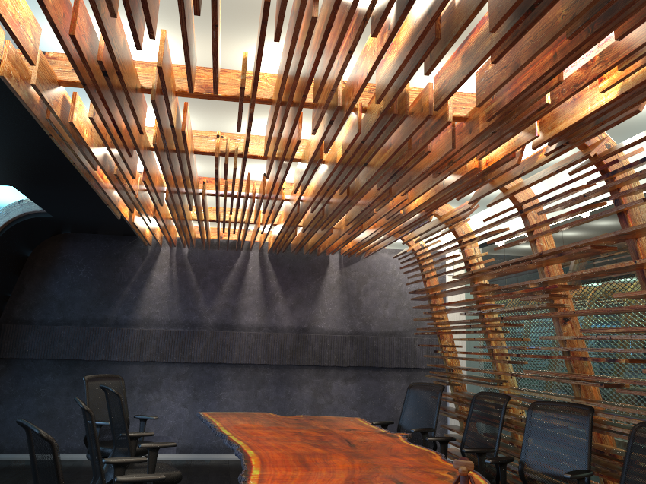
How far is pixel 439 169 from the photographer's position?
16.9ft

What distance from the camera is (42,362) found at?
973 centimetres

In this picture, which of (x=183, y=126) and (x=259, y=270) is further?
(x=259, y=270)

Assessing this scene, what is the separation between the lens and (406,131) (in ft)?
14.1

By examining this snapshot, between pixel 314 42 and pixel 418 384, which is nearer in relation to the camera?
pixel 314 42

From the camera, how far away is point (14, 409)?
9.61 m

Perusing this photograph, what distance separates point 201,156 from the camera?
740 centimetres

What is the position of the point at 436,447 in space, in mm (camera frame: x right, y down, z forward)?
(1170, 2087, 7166)

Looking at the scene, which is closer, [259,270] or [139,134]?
[139,134]

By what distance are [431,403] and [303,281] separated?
3.55m

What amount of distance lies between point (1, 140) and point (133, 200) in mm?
1730

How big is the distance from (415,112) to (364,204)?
2.55 meters

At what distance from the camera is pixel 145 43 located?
4501 millimetres

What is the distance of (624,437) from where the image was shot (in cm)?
479

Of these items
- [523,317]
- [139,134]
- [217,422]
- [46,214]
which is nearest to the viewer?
[139,134]

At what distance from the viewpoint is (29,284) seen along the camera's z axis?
9838 mm

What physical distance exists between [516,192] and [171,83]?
2919mm

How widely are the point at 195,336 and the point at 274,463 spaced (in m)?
5.46

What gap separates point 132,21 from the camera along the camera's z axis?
2773 mm

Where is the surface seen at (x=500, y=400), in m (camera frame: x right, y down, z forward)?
(1.57, 1.38, 6.07)

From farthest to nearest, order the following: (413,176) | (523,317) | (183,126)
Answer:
1. (523,317)
2. (413,176)
3. (183,126)

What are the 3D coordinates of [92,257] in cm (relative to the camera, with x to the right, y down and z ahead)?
(-336, 20, 1001)

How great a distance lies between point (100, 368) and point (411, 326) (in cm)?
457
